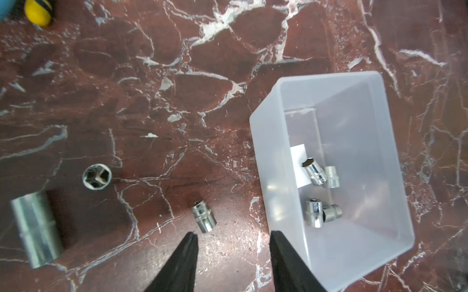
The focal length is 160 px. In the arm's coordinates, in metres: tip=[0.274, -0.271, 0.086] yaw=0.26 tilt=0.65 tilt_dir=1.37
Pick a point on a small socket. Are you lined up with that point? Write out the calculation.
Small socket: at (204, 219)
Spot straight below the gripper: (210, 207)
Gap right in the image ≈ -0.006 m
Gap up in the image ≈ -0.010 m
Image right, in the arm's axes = (cos(yaw), sin(yaw)) = (cos(0.26), sin(0.26)) = (0.966, 0.257)
Image up, in the arm's axes = (-sin(yaw), cos(yaw)) = (-0.257, 0.966)
Move = gap right × image right + gap up × image up = -0.006 × (0.966, 0.257) + (-0.010) × (-0.257, 0.966) = (-0.003, -0.011) m
New position = tip + move = (0.274, -0.271) + (-0.003, -0.011) = (0.271, -0.282) m
Length of the move = √((-0.003)² + (-0.011)²) = 0.011 m
Lined up (within 0.02 m)? 0.011 < 0.02, so yes
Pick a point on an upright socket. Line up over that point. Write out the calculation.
Upright socket: at (97, 176)
Spot straight below the gripper: (210, 207)
Gap right in the image ≈ -0.088 m
Gap up in the image ≈ 0.032 m
Image right, in the arm's axes = (cos(yaw), sin(yaw)) = (cos(0.26), sin(0.26)) = (0.966, 0.257)
Image up, in the arm's axes = (-sin(yaw), cos(yaw)) = (-0.257, 0.966)
Move = gap right × image right + gap up × image up = -0.088 × (0.966, 0.257) + 0.032 × (-0.257, 0.966) = (-0.093, 0.008) m
New position = tip + move = (0.274, -0.271) + (-0.093, 0.008) = (0.181, -0.263) m
Length of the move = √((-0.093)² + 0.008²) = 0.093 m
Lined up already (within 0.02 m)? 0.093 ≥ 0.02, so no
